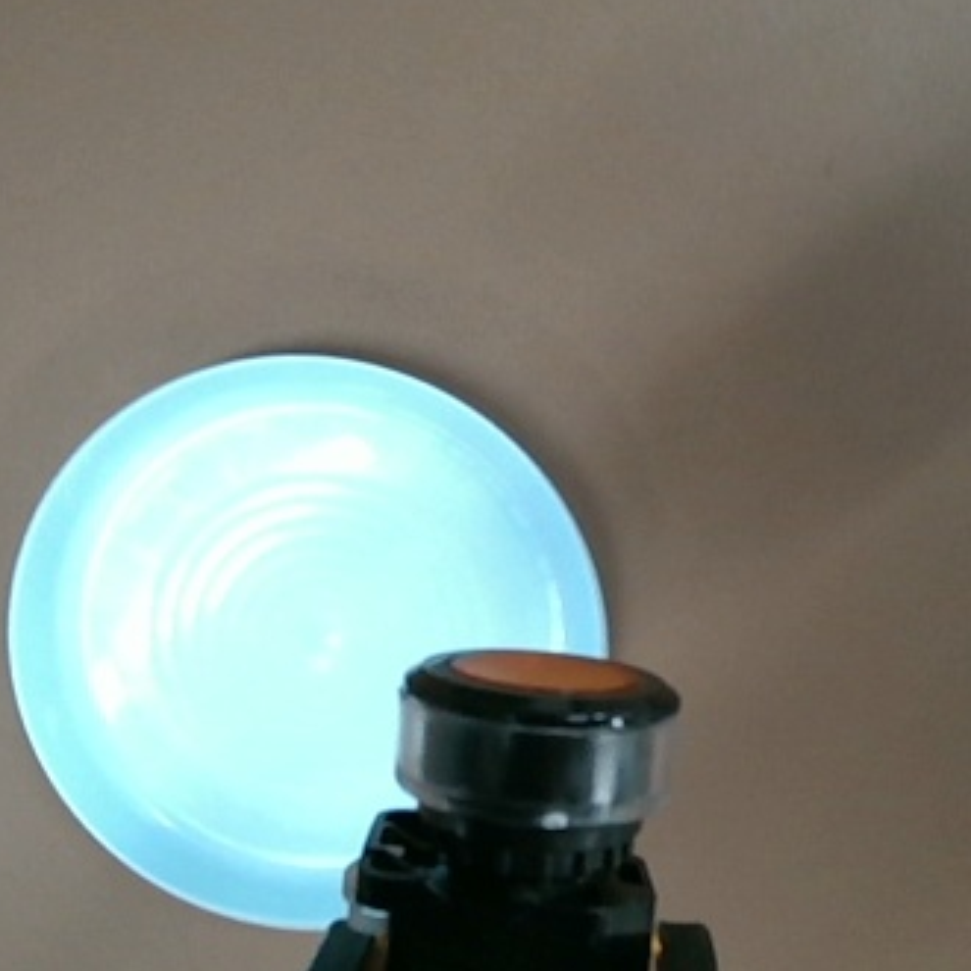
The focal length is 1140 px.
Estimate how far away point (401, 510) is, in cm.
35.9
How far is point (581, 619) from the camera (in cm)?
36.4
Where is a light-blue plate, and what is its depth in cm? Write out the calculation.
Position in the image: (278, 531)
Endpoints: (76, 813), (478, 416)
Size in pixels = √((478 − 76)² + (813 − 416)²) = 565 px
Physical size ≈ 18.0 cm
Distance = focal length × physical size ÷ size in pixels = 1140 × 18.0 ÷ 565 = 36.3 cm
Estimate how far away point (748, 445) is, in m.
0.372
